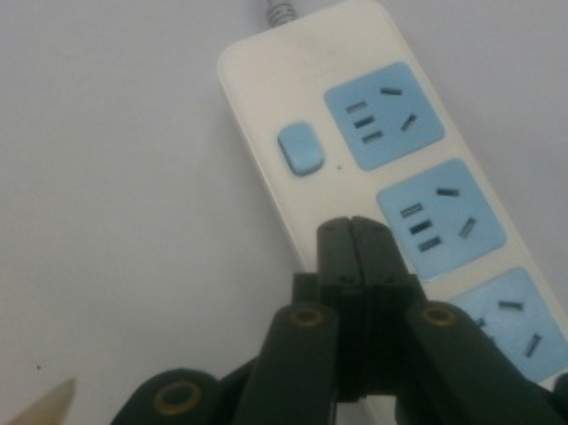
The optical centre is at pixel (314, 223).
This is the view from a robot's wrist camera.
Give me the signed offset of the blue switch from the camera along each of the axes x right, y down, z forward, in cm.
(-0.5, -2.6, 14.0)
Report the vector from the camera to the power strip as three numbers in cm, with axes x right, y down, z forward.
(3.1, -1.2, 13.8)
